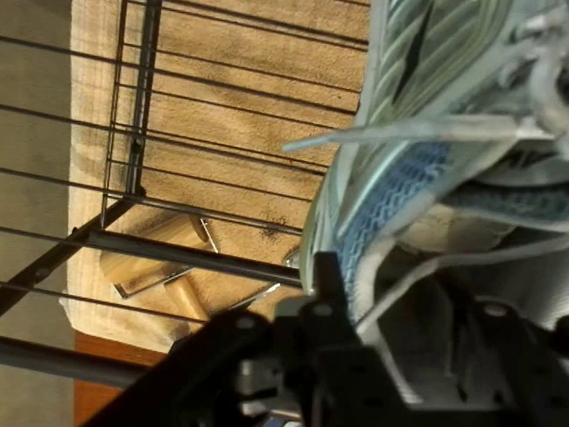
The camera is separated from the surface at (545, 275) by 14.1 cm.
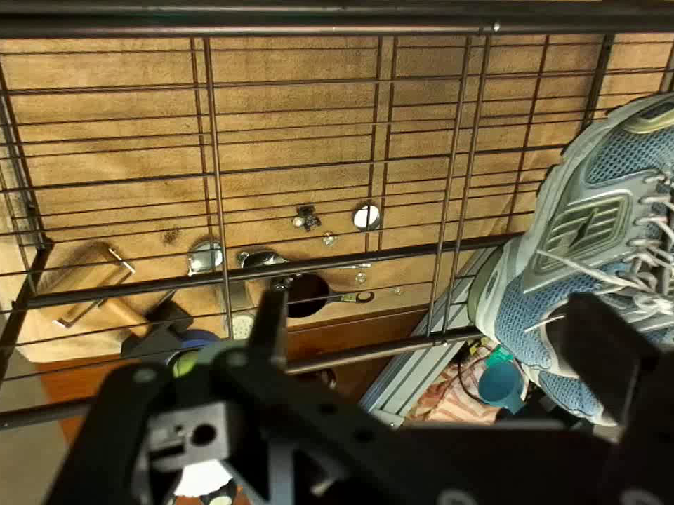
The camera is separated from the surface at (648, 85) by 79.8 cm.
